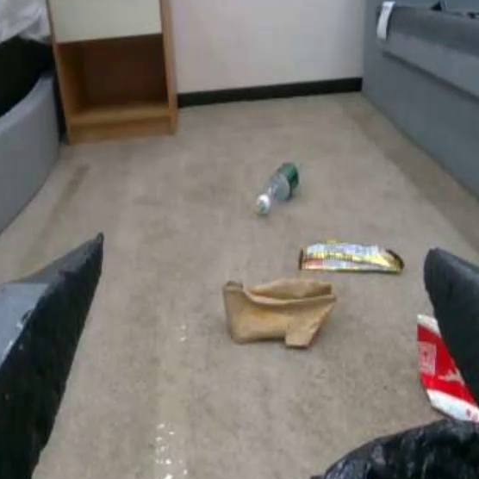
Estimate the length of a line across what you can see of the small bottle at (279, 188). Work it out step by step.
Actual size ≈ 14.8 cm
Edges: (263, 214), (295, 165)
Apparent size = √((295 - 263)² + (214 - 165)²) = 59 px
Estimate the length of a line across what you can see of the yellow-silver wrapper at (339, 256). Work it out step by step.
Actual size ≈ 20.7 cm
Edges: (300, 254), (402, 260)
Apparent size = √((402 - 300)² + (260 - 254)²) = 102 px
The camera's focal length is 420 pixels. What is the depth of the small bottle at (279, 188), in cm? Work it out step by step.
Distance = focal length × actual size / apparent size = 420 × 14.8 / 59 = 105.4 cm
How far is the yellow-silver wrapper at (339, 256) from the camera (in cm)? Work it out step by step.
Distance = focal length × actual size / apparent size = 420 × 20.7 / 102 = 85.2 cm
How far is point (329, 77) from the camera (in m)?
1.875
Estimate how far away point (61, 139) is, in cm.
161.0
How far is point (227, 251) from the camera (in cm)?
95.3
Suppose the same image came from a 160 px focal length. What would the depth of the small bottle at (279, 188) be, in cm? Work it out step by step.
Distance = focal length × actual size / apparent size = 160 × 14.8 / 59 = 40.1 cm
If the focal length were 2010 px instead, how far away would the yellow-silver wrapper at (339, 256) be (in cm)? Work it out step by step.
Distance = focal length × actual size / apparent size = 2010 × 20.7 / 102 = 407.9 cm
